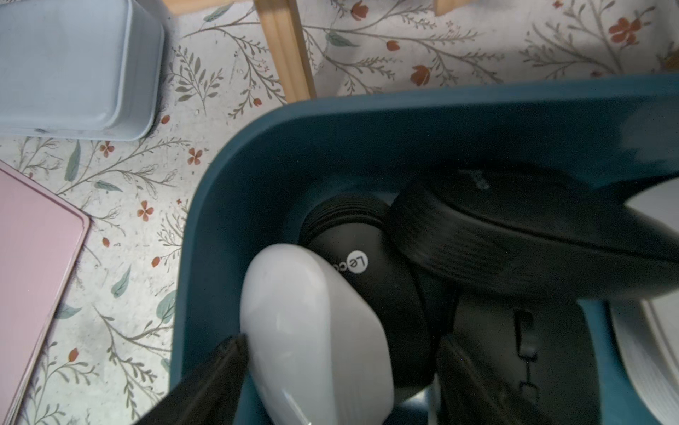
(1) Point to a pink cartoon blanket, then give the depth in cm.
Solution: I don't see any pink cartoon blanket in this image.
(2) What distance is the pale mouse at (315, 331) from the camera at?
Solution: 8.0 cm
